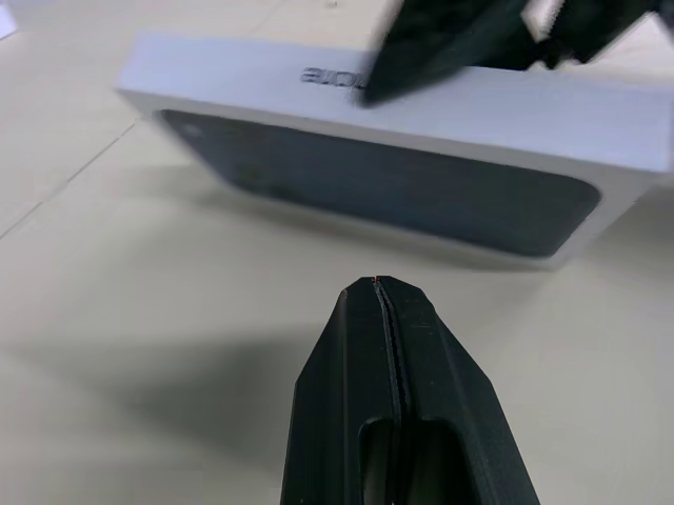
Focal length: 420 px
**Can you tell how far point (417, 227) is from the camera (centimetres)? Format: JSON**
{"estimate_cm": 17.5}

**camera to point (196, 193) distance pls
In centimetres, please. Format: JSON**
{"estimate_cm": 20.7}

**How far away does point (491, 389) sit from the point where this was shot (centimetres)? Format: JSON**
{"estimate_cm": 6.5}

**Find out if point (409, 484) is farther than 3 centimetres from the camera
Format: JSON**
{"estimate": true}

